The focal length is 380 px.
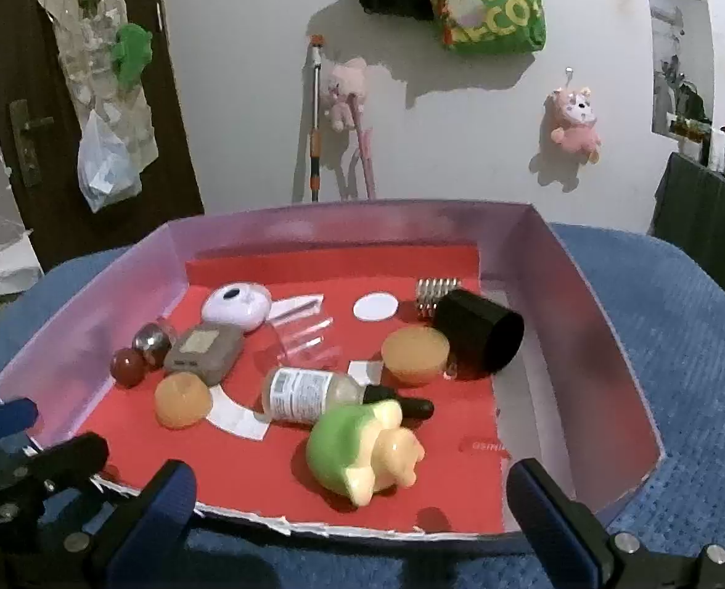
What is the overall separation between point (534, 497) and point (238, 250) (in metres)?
0.291

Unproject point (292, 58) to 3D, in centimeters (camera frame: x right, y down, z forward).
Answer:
(-23.1, -83.9, 112.5)

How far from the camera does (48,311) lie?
35.9 cm

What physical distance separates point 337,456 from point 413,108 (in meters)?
1.246

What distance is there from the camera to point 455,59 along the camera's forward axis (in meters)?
1.032

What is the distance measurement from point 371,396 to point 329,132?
122.9 centimetres

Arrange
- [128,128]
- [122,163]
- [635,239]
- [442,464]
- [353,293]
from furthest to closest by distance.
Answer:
[128,128], [122,163], [635,239], [353,293], [442,464]

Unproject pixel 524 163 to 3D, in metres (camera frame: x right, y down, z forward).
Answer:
(0.553, -0.466, 1.164)

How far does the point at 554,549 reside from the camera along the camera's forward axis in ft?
0.220

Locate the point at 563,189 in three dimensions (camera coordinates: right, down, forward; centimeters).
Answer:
(70.4, -39.4, 117.1)

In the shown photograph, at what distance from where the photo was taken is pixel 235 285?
0.273 meters

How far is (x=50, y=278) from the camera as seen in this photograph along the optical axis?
0.464 m

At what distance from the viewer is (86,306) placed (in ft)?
0.715

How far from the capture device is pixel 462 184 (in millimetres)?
1261

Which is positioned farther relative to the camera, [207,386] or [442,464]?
[207,386]

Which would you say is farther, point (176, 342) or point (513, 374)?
point (176, 342)

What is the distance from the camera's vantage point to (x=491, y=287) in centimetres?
28.3

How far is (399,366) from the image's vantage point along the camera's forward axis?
19.6 centimetres

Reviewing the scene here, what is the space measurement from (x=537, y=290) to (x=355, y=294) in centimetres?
13.3

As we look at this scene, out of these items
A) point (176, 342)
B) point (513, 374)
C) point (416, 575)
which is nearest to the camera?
point (416, 575)

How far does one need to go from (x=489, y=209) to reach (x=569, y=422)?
0.537 feet

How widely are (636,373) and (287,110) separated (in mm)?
1341
